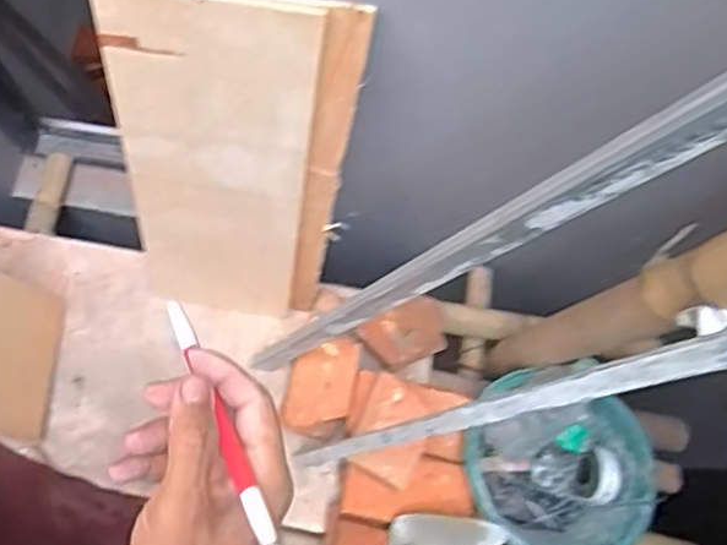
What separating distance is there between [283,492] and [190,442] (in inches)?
2.16

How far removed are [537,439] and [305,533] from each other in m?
0.401

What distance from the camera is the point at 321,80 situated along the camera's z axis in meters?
0.806

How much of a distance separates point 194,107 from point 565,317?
582 mm

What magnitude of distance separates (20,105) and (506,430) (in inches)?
41.34

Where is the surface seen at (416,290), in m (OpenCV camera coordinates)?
(0.052, 0.016, 0.813)

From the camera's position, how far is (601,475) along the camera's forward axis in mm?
1224

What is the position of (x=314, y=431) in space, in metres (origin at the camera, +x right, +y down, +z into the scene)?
(-0.088, 0.254, 1.233)

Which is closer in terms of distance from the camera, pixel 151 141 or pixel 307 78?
pixel 307 78

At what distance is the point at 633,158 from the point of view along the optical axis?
0.531 meters

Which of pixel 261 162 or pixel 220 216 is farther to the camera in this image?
pixel 220 216

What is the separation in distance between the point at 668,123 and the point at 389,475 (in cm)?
78.9

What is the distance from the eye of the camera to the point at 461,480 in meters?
1.194

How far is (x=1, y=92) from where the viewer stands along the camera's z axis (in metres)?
1.215

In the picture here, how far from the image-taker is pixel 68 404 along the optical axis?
122.3cm

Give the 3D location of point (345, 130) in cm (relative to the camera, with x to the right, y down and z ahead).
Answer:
(-2.5, -17.6, 88.3)

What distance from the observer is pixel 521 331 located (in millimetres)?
1306

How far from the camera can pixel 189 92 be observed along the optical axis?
82.9 centimetres

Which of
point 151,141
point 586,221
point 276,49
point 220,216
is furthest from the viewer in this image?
point 586,221

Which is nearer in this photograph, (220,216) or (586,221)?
(220,216)

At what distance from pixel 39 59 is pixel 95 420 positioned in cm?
87.4

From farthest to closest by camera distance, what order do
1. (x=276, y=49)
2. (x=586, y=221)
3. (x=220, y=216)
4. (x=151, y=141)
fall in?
(x=586, y=221)
(x=220, y=216)
(x=151, y=141)
(x=276, y=49)

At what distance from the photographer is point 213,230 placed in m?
1.115
